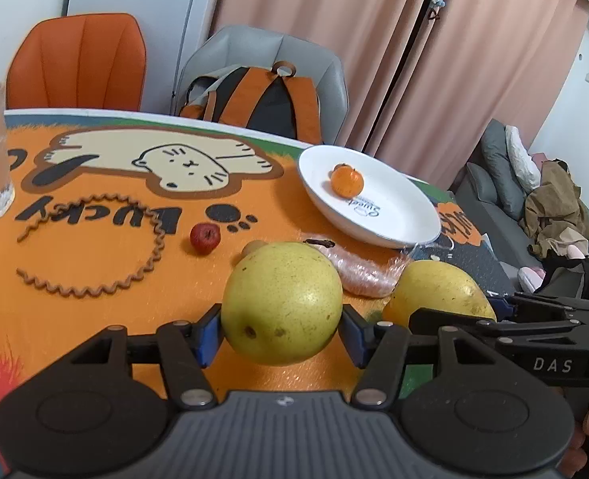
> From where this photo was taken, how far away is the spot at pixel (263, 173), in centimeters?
The depth is 38.6 cm.
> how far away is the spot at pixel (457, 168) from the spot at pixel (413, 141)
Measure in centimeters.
I get 52.3 cm.
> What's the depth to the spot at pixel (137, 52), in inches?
It's 27.1 in away.
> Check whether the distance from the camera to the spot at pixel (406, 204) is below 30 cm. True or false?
false
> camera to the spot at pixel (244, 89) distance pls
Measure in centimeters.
66.2 cm, roughly.
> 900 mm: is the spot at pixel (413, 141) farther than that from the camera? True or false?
true
